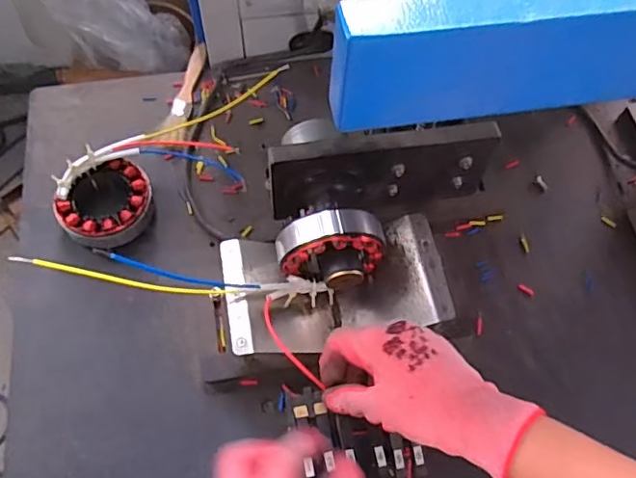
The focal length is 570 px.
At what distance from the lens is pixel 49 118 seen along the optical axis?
61.0 centimetres

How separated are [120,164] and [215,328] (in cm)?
18.5

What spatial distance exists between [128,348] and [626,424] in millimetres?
438

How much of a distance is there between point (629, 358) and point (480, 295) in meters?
0.141

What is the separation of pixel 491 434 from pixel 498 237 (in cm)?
27.7

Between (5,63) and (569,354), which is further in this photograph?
(5,63)

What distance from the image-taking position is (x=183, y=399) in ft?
1.579

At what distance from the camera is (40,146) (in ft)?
1.934

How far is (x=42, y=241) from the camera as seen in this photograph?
1.762 ft

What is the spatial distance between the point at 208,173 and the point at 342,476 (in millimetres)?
339

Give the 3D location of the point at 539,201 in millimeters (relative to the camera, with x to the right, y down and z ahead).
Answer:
(228, -38, 589)

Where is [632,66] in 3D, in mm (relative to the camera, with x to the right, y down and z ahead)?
(124, -68, 226)

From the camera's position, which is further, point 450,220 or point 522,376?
point 450,220

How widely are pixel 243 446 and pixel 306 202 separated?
0.205m

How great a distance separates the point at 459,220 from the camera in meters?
0.575

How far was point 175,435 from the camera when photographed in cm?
47.0

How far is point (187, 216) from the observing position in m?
0.564

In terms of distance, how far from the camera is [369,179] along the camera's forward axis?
489mm

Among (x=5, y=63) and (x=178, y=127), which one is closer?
(x=178, y=127)

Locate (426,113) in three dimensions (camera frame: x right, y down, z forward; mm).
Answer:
(43, -50, 226)

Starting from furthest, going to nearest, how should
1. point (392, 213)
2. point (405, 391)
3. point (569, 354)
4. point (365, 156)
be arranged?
1. point (392, 213)
2. point (569, 354)
3. point (365, 156)
4. point (405, 391)

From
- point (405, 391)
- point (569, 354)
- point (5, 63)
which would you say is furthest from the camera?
point (5, 63)

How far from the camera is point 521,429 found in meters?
0.326
